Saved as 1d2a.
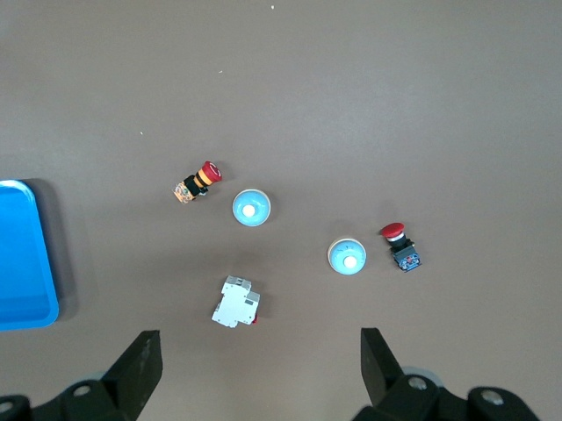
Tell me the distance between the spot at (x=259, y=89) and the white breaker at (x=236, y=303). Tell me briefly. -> I get 14.1 inches.
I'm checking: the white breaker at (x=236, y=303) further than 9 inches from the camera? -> yes
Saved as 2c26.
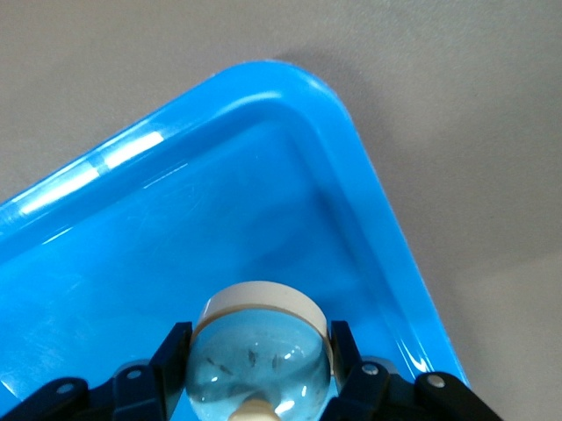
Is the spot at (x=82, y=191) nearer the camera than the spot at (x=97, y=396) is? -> no
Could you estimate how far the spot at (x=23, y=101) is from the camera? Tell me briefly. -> I'd say 6.5 inches.
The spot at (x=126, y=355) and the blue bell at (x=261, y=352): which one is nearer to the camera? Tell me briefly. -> The blue bell at (x=261, y=352) is closer to the camera.
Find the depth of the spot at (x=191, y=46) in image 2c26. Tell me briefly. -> Looks like 6.0 inches.
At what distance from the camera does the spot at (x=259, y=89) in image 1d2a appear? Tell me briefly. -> The spot at (x=259, y=89) in image 1d2a sits about 21.7 inches away.
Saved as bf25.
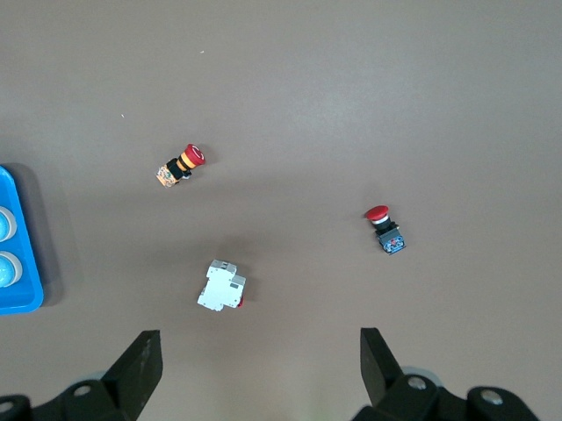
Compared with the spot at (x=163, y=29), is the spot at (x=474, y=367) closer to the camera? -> no
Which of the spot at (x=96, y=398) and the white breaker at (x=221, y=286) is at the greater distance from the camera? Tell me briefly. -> Probably the white breaker at (x=221, y=286).
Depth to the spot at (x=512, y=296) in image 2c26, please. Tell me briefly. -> I'd say 7.3 inches.
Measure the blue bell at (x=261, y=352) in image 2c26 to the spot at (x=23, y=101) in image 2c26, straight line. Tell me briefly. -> Somewhere around 6.5 inches.
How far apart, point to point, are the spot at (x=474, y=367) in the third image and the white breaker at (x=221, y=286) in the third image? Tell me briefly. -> About 19.8 inches.
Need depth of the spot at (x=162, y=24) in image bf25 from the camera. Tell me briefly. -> I'd say 20.8 inches.
